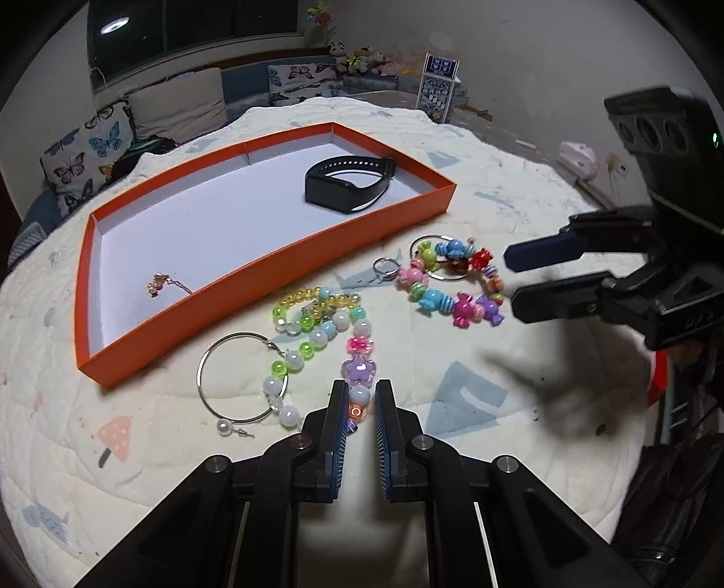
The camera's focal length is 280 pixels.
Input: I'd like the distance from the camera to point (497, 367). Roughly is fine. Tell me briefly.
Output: From where the picture was taken, point (497, 367) is about 14 cm away.
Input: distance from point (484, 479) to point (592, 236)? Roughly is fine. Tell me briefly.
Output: The actual distance between point (484, 479) and point (592, 236) is close to 16 cm.
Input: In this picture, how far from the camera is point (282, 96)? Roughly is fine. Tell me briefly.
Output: In this image, the depth of point (282, 96) is roughly 143 cm.
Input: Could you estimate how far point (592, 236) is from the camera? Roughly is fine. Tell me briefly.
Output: Relative to the camera, point (592, 236) sits at a depth of 13 cm.
